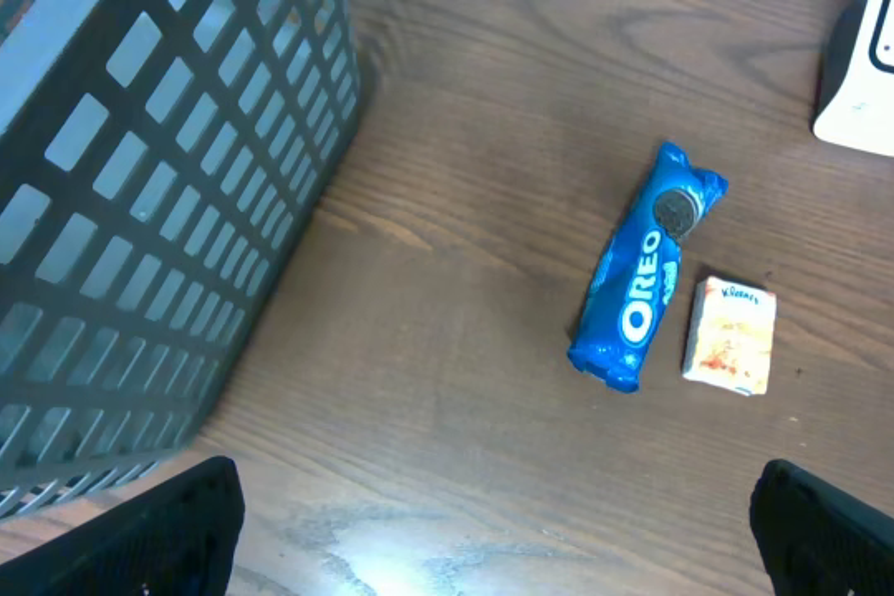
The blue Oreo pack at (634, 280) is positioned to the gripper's right.
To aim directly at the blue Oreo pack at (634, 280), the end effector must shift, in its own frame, down.
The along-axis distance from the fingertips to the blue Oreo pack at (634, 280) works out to 11.1 in.
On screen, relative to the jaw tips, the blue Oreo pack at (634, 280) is higher.
